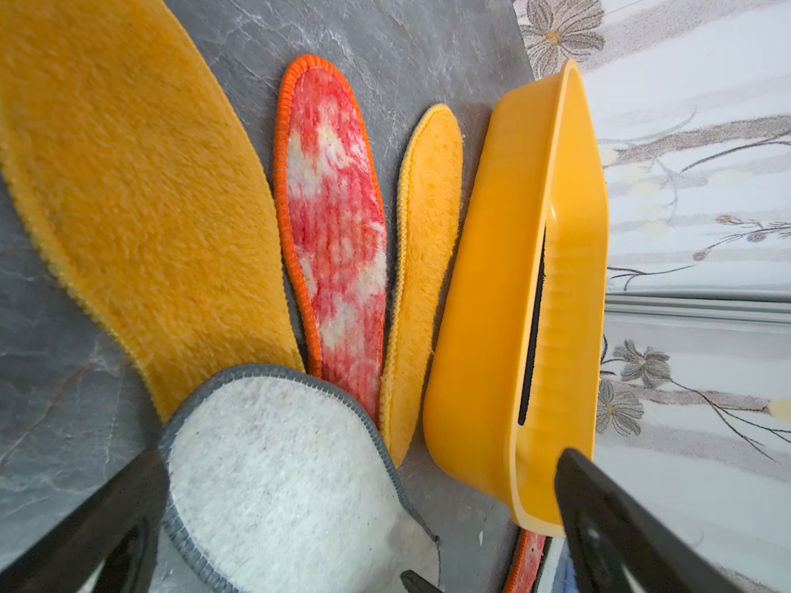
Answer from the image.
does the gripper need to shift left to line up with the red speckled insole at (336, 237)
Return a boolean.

True

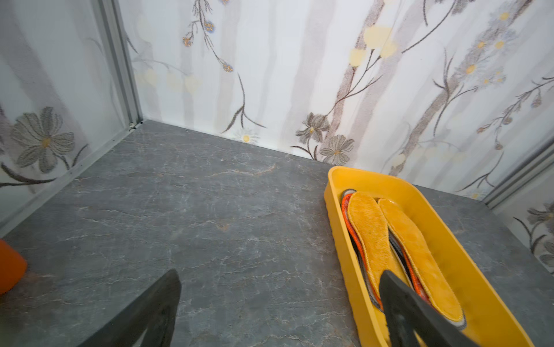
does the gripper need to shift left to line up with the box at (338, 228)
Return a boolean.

False

